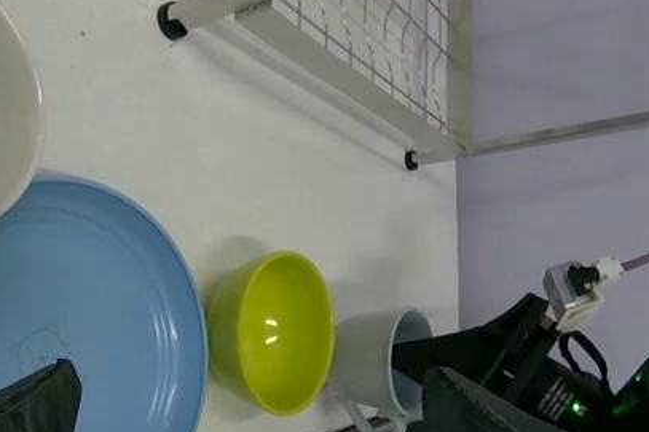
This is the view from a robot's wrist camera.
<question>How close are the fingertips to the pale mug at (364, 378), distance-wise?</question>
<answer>roughly 347 millimetres</answer>
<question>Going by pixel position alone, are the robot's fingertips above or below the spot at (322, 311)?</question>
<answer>below</answer>
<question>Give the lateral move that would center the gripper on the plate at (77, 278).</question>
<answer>left by 106 millimetres</answer>
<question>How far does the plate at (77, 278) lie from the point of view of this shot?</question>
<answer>roughly 353 millimetres</answer>
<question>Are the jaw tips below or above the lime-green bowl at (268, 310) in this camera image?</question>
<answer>below</answer>
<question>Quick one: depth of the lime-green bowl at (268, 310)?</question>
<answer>roughly 470 millimetres</answer>
